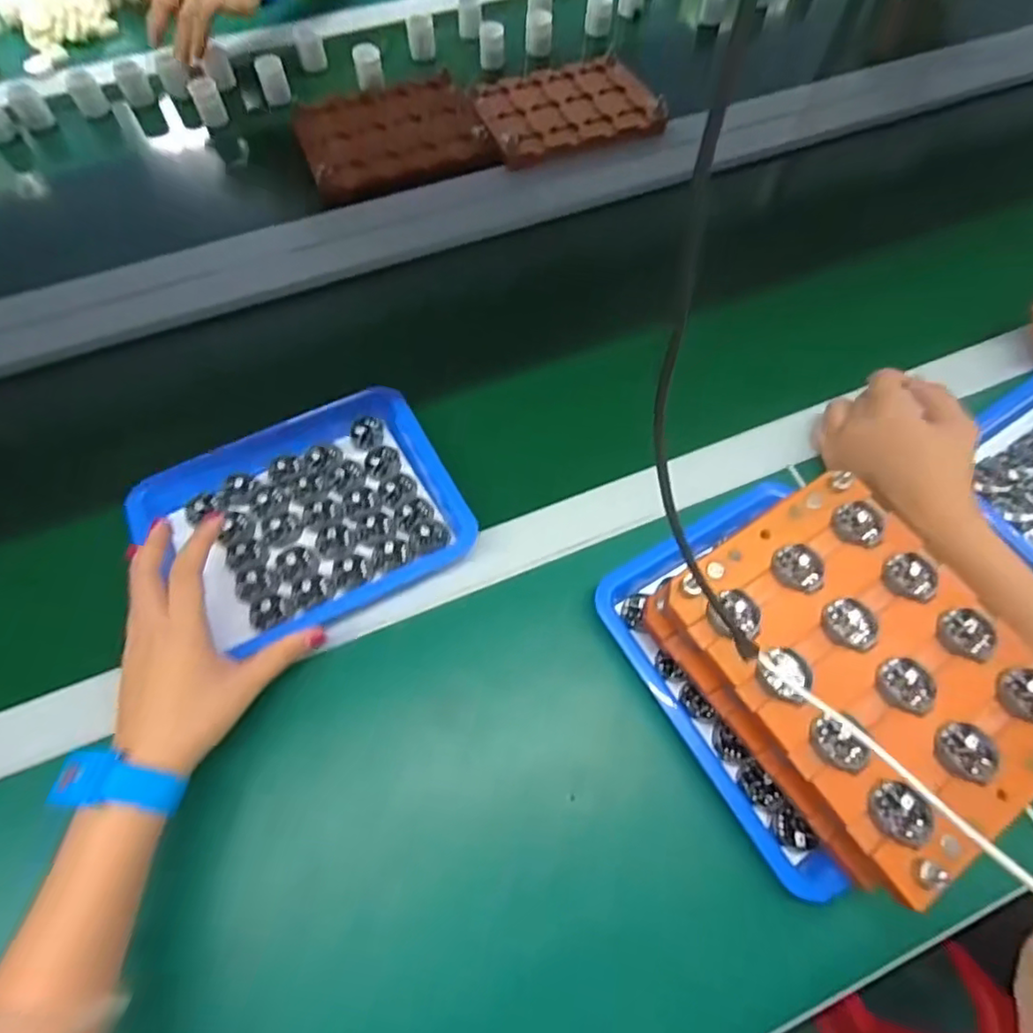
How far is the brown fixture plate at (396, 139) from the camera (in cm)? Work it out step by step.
Edges: (305, 160), (477, 115)
Actual size ≈ 19.3 cm
Apparent size = √((477 − 305)² + (160 − 115)²) = 178 px
Focal length ≈ 610 px
Depth = focal length × actual size ÷ apparent size = 610 × 19.3 ÷ 178 = 66.1 cm
